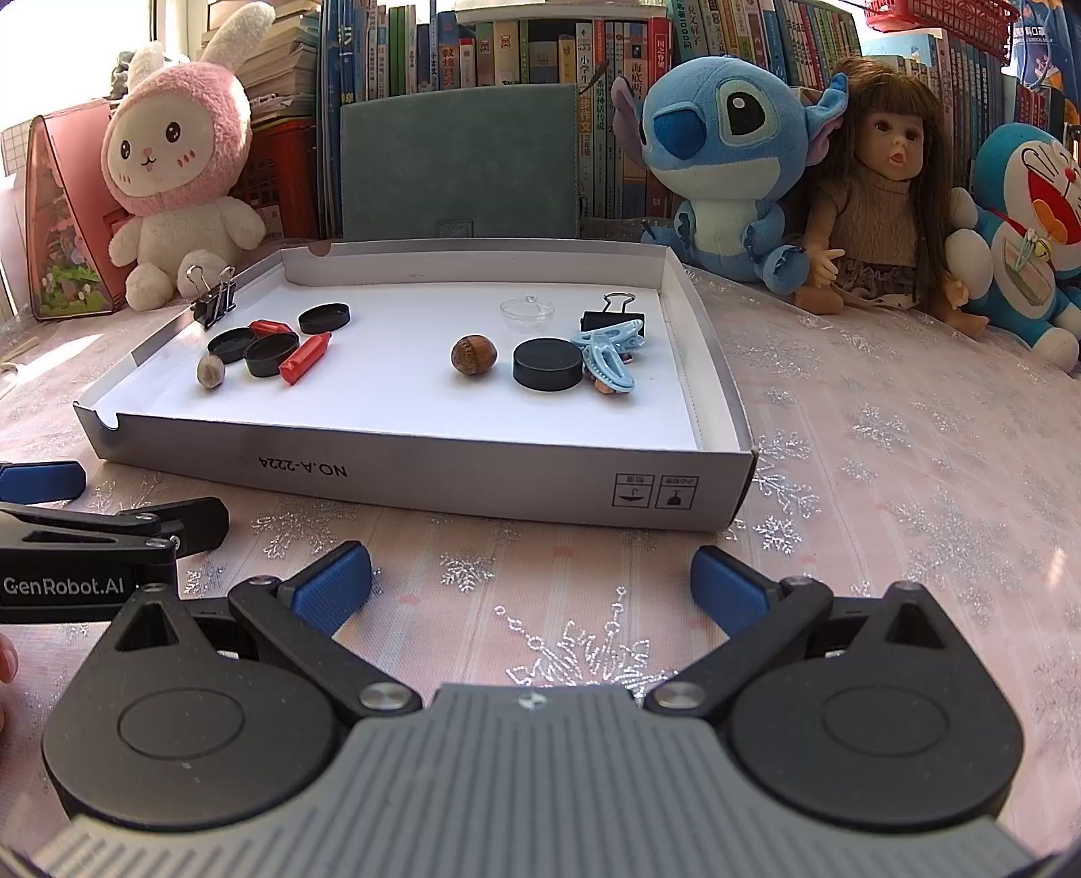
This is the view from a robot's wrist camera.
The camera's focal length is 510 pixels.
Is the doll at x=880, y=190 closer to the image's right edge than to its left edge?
Yes.
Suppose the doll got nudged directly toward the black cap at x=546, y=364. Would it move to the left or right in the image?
Left.
